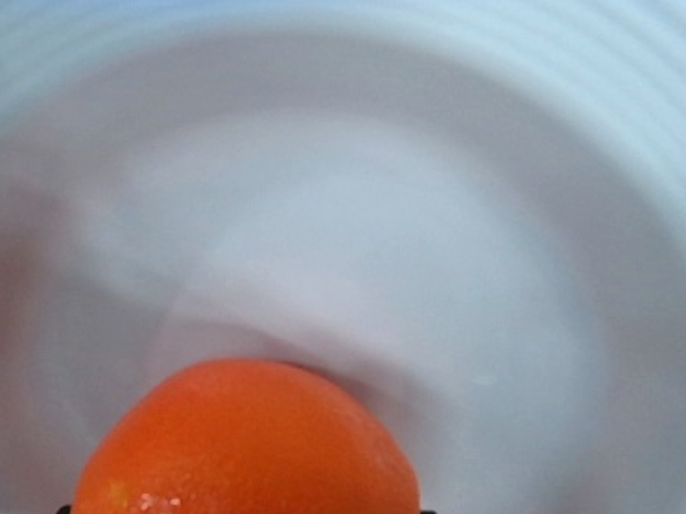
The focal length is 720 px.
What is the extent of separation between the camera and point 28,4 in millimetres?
128

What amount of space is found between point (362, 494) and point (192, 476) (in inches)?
1.19

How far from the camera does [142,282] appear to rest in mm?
147

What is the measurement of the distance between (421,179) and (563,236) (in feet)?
0.091

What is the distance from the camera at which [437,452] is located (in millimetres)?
158

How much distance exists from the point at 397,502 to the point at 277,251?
5.4 cm

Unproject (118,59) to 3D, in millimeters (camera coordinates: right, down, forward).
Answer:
(-41, -36, 131)

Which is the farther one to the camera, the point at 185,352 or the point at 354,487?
the point at 185,352

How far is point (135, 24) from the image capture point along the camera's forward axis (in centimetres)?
12.9

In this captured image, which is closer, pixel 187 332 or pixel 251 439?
pixel 251 439

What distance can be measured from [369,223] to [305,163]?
17mm

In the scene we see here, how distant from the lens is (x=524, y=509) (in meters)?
0.155

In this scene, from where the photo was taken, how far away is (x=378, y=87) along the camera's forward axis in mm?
132

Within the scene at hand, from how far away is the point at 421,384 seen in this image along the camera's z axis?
153mm

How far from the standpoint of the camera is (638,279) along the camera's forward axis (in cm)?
13.2

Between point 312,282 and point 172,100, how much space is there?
45mm

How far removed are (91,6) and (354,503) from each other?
10.0 cm

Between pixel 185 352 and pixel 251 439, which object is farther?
pixel 185 352

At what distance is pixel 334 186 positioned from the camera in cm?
13.9

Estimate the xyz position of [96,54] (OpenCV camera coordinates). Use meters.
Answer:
(-0.046, -0.037, 0.131)

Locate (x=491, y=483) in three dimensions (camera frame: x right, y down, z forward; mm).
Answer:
(32, 49, 155)
